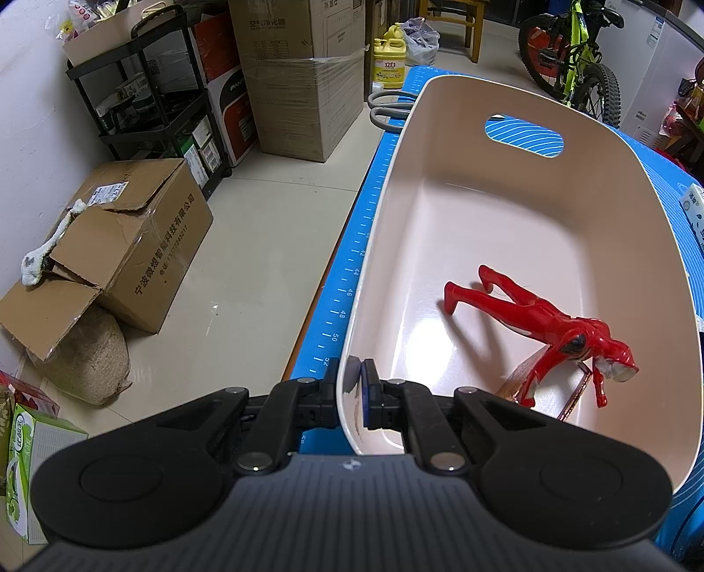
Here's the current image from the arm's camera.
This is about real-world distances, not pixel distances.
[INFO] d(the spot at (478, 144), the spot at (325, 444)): 285mm
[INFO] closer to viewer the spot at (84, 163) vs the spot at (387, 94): the spot at (387, 94)
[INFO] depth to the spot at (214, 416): 68mm
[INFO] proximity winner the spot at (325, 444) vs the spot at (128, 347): the spot at (325, 444)
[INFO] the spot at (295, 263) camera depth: 828mm
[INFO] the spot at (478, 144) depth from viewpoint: 274mm
